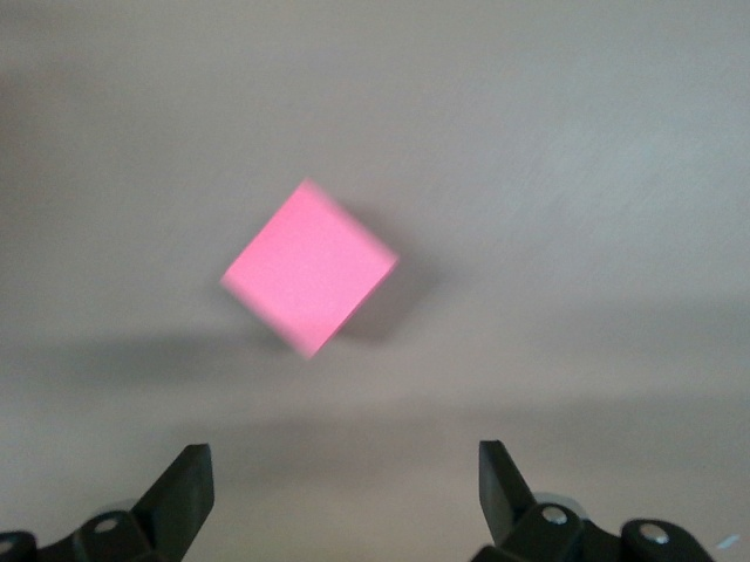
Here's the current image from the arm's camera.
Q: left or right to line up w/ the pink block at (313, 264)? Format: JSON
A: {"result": "left"}
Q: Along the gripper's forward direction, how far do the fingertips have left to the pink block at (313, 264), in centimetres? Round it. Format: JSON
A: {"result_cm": 6}
